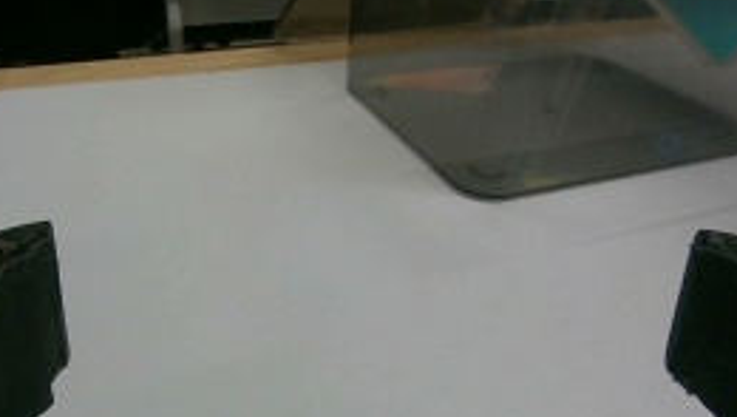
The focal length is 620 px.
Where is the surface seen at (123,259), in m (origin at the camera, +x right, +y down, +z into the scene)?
(-0.104, 0.022, 0.251)

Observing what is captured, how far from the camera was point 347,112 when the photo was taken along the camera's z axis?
0.39 metres

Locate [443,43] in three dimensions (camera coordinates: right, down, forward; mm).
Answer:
(35, -79, 305)

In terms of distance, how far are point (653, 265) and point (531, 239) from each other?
2.06 inches

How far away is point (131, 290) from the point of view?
0.23 m

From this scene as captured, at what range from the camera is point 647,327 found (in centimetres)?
24.7

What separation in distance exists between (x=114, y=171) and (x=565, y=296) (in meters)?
0.22

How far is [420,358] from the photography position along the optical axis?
0.724ft

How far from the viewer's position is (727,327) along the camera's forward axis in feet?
0.26

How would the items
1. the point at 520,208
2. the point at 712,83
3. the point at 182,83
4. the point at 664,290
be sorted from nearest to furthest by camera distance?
the point at 664,290 → the point at 520,208 → the point at 712,83 → the point at 182,83

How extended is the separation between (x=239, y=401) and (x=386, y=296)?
0.08 metres

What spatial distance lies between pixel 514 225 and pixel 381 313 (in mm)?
94

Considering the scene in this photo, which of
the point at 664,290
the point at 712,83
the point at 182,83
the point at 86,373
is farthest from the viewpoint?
the point at 182,83

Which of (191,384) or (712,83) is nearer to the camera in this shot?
(191,384)

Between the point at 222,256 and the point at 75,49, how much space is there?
1.59 m

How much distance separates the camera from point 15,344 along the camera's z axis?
7.3 cm

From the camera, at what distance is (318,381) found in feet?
0.68

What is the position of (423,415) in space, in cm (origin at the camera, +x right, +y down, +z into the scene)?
(1.7, 6.7, 20.0)

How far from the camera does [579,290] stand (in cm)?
26.2

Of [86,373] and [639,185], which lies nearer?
[86,373]

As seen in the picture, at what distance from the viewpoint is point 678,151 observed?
35.4cm

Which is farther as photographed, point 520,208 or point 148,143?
point 148,143
